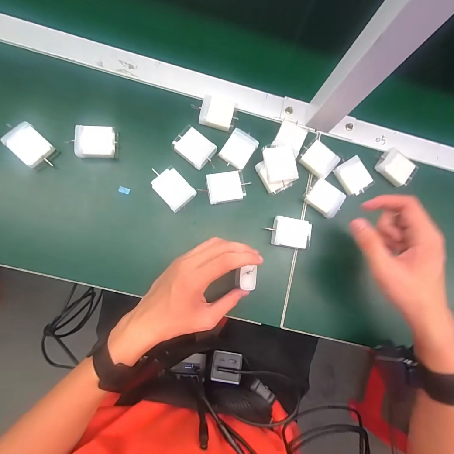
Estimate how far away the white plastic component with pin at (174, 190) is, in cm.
35.6
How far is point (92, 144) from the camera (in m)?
0.343
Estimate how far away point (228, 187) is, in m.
0.356
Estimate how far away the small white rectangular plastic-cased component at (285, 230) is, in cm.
36.6
